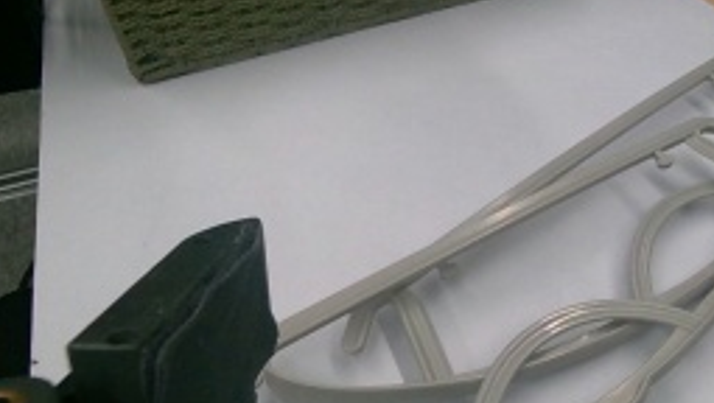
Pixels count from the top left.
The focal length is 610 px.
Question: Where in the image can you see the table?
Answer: (x=315, y=141)

